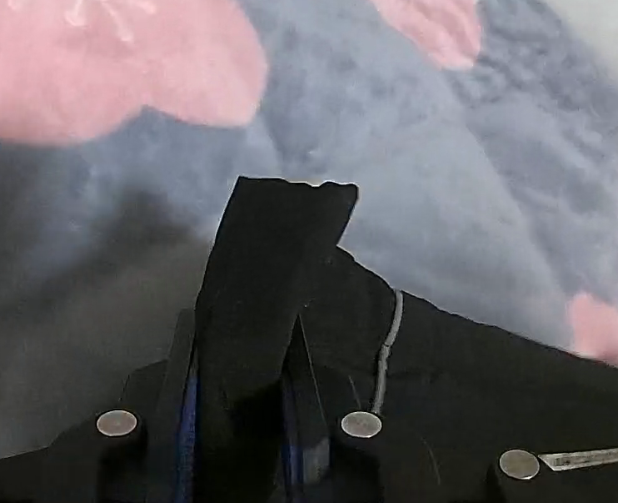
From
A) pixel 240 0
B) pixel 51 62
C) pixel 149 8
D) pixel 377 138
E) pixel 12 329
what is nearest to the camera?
pixel 12 329

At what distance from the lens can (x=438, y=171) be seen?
0.38m

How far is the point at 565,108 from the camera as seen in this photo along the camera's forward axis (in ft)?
1.88

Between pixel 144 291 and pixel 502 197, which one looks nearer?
pixel 144 291

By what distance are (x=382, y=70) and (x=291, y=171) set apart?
0.449ft

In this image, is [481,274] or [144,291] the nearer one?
[144,291]

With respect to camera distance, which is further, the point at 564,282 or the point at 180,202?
the point at 564,282

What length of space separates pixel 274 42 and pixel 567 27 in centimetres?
55.9

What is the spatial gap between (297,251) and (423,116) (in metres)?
0.29

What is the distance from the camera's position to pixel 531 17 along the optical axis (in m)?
0.57

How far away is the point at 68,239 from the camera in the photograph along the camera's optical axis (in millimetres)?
196

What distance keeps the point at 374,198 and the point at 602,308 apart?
353 millimetres

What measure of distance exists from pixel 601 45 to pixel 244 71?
0.72 m

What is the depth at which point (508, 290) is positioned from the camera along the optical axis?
389 millimetres

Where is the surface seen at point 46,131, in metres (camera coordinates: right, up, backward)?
(-0.113, 0.050, -0.198)

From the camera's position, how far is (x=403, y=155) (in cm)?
35.4

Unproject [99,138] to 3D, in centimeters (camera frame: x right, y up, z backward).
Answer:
(-9.4, 5.0, -21.4)

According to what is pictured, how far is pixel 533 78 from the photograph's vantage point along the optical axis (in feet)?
1.77

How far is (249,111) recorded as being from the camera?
275 millimetres

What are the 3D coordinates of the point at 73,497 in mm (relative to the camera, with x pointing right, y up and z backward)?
(-32, -36, -62)

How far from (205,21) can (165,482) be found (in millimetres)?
261

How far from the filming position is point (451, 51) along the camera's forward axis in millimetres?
450

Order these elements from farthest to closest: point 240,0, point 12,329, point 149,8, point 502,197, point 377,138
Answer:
point 502,197 > point 377,138 > point 240,0 > point 149,8 > point 12,329
